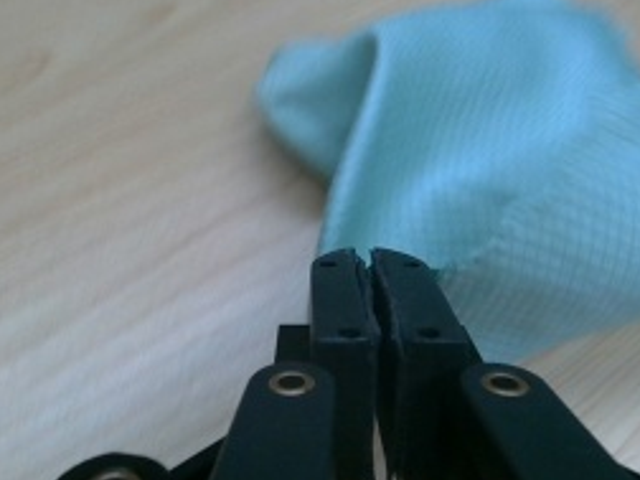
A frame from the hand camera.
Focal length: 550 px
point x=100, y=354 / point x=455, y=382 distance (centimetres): 10.3
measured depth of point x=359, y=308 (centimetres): 8.7
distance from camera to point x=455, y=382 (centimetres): 7.3
